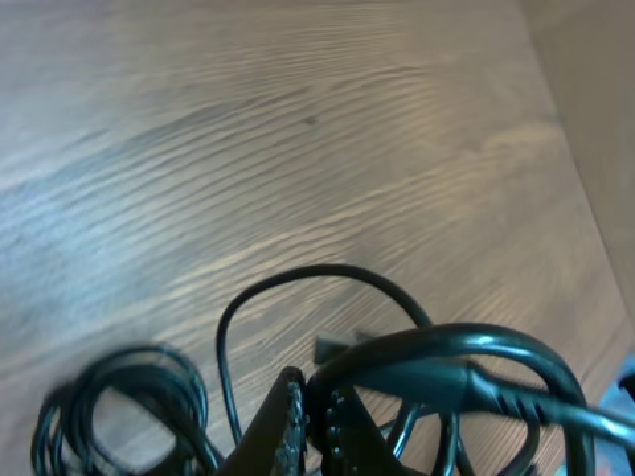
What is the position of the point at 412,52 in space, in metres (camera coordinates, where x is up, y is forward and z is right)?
(0.226, 0.521, 0.115)

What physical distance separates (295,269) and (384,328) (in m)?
0.114

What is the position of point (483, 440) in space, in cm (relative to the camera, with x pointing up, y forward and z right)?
(-22.8, 47.9, 18.6)

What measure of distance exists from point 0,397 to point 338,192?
0.298 m

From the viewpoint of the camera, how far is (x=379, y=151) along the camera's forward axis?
45.9 centimetres

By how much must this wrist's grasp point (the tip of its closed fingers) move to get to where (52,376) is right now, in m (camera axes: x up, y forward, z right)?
(-0.052, 0.170, -0.164)

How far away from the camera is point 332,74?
440 mm

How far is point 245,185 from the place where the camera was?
0.363 metres

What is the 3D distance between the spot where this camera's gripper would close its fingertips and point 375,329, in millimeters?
330

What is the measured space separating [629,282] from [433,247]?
1.534ft

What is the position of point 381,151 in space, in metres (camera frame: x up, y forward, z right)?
(0.093, 0.461, 0.069)

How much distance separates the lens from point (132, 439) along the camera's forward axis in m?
0.284

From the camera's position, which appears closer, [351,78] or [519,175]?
[351,78]

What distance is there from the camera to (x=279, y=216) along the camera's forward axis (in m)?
0.376

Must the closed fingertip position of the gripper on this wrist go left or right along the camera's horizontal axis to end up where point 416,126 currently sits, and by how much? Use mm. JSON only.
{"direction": "right", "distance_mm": 115}

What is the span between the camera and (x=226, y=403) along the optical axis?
12.75 inches

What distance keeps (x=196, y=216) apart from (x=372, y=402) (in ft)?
0.745

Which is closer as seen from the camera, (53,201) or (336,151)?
(53,201)

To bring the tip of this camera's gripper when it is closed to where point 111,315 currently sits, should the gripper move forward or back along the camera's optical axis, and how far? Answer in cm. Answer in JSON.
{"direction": "forward", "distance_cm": 19.4}

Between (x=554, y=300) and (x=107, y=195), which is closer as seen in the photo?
(x=107, y=195)

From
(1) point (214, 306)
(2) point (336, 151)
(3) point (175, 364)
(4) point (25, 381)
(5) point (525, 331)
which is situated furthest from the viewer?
(5) point (525, 331)

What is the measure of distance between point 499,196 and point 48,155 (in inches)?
20.12

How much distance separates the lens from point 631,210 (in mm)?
681

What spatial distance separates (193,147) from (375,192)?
19.0 cm

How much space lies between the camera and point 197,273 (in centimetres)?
32.8

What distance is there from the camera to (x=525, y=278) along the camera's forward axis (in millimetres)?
577

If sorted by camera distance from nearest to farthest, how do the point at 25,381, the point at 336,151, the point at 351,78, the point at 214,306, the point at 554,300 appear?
the point at 25,381, the point at 214,306, the point at 336,151, the point at 351,78, the point at 554,300
